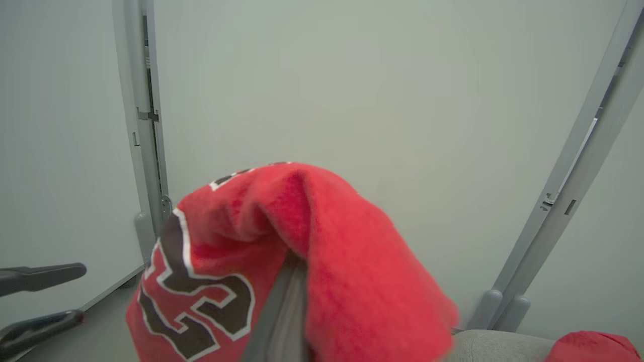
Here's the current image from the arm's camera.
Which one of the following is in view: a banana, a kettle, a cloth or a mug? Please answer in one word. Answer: Cloth
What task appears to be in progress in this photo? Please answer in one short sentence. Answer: A gripper appears to be handling a piece of red cloth.
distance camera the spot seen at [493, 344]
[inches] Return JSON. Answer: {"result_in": 13.7}
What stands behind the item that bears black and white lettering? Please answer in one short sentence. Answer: Large, pale, flat panels stand behind the lettered item.
